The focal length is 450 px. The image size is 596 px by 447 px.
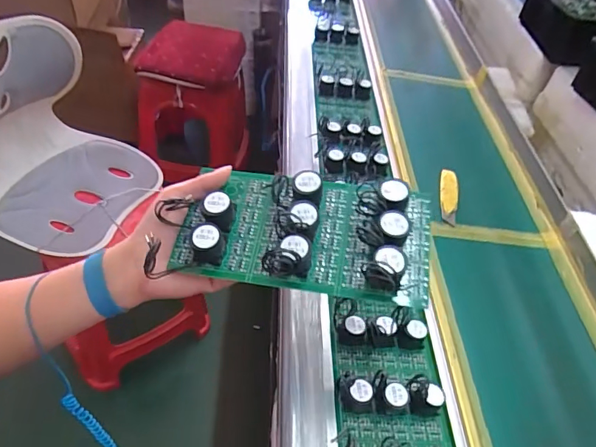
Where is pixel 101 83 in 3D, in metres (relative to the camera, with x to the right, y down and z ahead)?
(-0.669, -0.471, 1.510)

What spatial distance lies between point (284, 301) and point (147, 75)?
1.179 metres

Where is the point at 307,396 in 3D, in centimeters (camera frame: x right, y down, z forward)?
(0.7, 16.1, 41.1)

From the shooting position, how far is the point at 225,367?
128.1cm

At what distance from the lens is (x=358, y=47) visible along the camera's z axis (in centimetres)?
92.5

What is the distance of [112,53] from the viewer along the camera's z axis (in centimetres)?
144.9

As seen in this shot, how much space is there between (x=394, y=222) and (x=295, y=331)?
6.86 inches

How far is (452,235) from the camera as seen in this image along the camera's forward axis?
1.895 ft

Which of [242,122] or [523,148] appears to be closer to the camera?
[523,148]

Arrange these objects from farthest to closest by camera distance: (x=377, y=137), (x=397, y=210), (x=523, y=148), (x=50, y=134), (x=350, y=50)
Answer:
(x=50, y=134), (x=350, y=50), (x=523, y=148), (x=377, y=137), (x=397, y=210)

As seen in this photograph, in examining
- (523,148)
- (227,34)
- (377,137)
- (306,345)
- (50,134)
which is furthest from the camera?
(227,34)

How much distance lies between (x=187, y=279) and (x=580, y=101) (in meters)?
0.726

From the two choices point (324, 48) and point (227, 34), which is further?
point (227, 34)

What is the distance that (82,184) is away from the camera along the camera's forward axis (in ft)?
3.336

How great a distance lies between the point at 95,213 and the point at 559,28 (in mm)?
950

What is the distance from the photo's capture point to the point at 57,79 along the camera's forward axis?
955mm

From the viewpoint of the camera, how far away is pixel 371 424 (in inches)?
16.16

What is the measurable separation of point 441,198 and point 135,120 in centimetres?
127.9

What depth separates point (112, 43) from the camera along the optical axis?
1508mm

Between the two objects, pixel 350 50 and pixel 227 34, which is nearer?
pixel 350 50

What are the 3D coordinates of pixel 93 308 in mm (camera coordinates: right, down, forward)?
(-174, 72, 373)

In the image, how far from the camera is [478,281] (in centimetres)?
59.5

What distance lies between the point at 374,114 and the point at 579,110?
0.335m
